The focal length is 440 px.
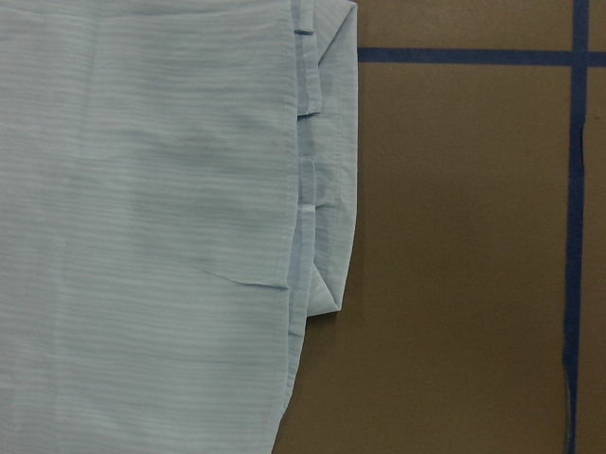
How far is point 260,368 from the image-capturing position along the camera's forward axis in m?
0.277

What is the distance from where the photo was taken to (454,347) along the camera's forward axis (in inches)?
10.73

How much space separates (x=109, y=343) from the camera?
28.4 centimetres

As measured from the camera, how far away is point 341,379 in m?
0.277

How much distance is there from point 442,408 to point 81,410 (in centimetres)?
23.1

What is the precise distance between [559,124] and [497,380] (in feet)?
0.540

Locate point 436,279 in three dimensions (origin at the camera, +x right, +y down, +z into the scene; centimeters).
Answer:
(8.4, 3.4, 27.6)

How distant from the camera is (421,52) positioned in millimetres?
284

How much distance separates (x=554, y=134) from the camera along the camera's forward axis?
10.80 inches

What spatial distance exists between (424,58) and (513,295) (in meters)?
0.161

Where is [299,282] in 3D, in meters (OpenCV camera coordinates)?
(-0.003, 0.036, 0.273)

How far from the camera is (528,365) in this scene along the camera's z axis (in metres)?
0.269

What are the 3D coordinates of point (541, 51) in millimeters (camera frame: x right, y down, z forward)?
(151, -111, 278)

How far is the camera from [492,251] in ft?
0.898

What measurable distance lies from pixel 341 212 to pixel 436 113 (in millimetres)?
88

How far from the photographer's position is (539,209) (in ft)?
0.895

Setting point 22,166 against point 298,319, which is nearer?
point 298,319

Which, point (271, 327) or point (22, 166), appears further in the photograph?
point (22, 166)

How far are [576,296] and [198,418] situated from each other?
9.75 inches

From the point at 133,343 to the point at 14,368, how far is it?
0.084m
